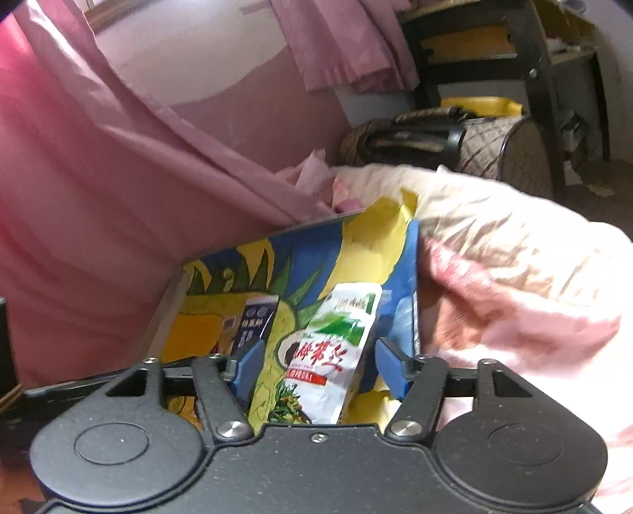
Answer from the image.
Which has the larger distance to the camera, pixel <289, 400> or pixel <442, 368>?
Pixel <289, 400>
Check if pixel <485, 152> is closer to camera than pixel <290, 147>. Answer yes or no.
Yes
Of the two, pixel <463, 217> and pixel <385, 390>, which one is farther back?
Pixel <463, 217>
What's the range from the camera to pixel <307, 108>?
21.0 inches
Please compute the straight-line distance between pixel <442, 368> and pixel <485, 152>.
12.4 inches
